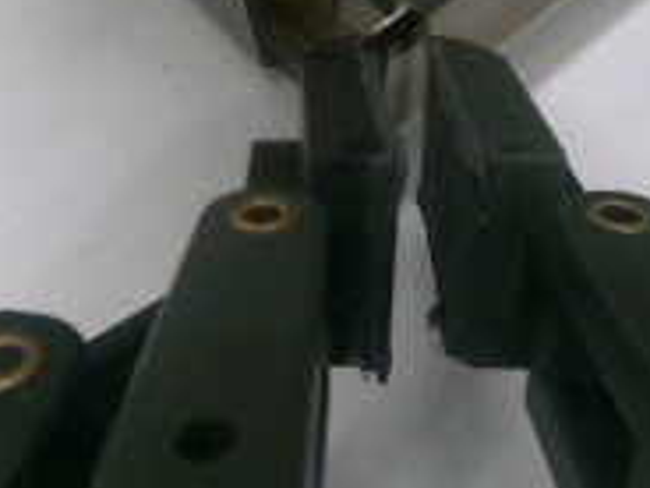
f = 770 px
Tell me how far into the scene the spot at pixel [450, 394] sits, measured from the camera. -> 0.111 metres
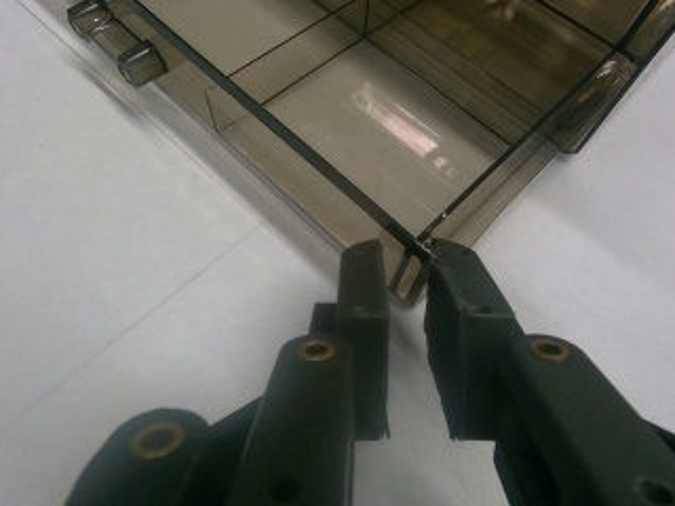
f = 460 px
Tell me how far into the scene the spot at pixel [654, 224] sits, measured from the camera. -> 0.141 metres
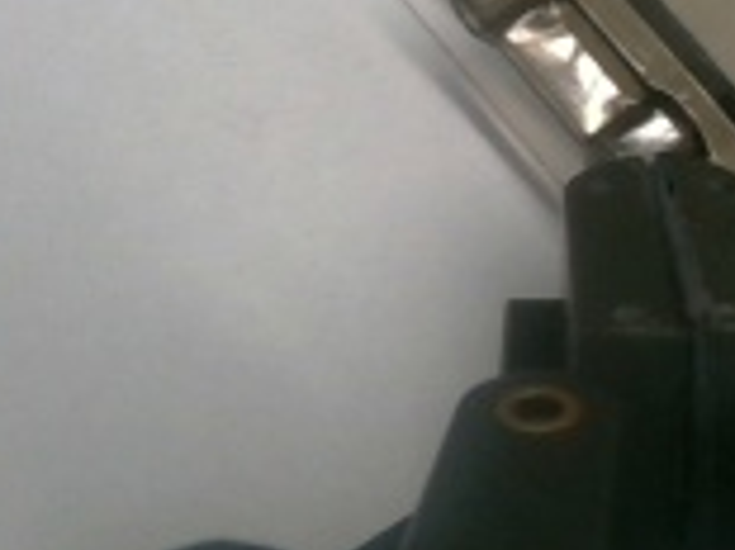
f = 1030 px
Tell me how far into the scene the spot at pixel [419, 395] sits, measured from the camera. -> 0.122 metres
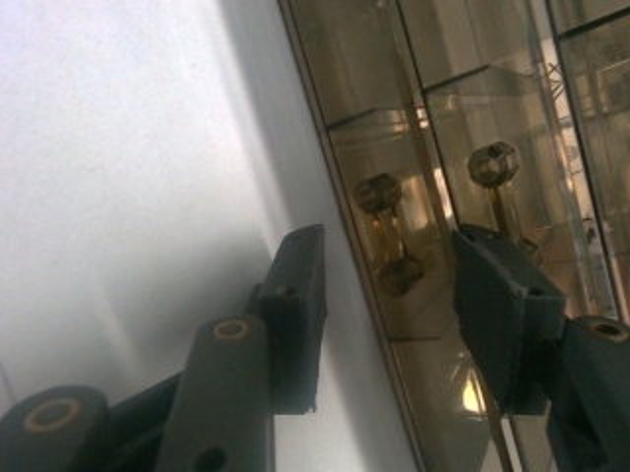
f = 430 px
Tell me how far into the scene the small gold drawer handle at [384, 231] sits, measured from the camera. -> 0.124 metres
